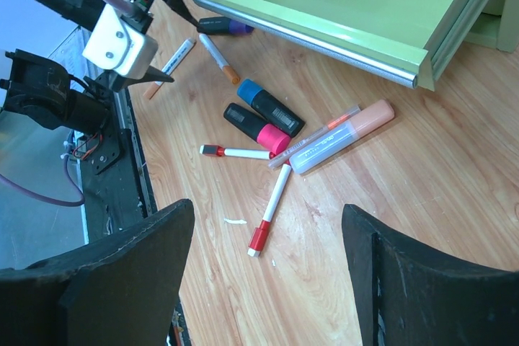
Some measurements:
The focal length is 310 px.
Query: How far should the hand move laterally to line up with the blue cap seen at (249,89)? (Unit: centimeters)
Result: Left 3.2 cm.
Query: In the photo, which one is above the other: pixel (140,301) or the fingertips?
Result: The fingertips.
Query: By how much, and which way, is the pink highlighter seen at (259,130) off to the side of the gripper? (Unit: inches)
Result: Left 0.7 in.
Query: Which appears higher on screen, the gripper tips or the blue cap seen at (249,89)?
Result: The blue cap seen at (249,89).
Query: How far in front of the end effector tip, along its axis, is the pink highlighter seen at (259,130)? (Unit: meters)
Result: 0.190 m.
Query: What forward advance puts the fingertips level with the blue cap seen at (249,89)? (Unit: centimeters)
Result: 24.6 cm.
